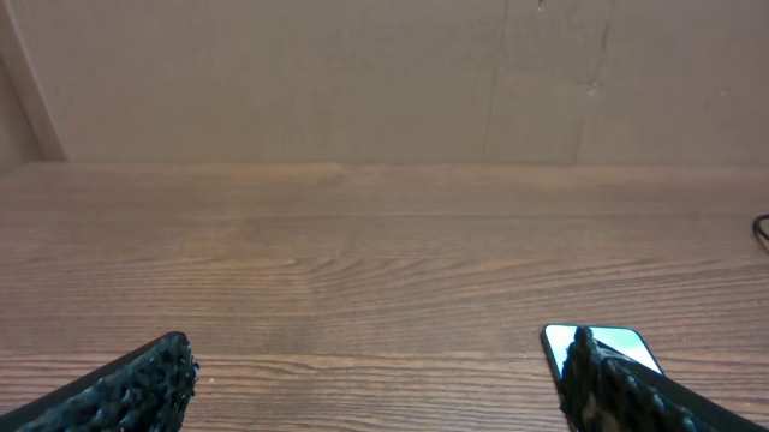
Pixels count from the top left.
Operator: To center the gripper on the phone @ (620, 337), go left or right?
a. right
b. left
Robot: a. right
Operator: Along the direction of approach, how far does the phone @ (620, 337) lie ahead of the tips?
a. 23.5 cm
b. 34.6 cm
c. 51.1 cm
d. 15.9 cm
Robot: d. 15.9 cm
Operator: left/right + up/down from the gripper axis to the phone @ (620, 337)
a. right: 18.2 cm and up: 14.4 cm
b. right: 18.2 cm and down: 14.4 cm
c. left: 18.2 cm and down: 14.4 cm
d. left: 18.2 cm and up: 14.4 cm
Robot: b. right: 18.2 cm and down: 14.4 cm
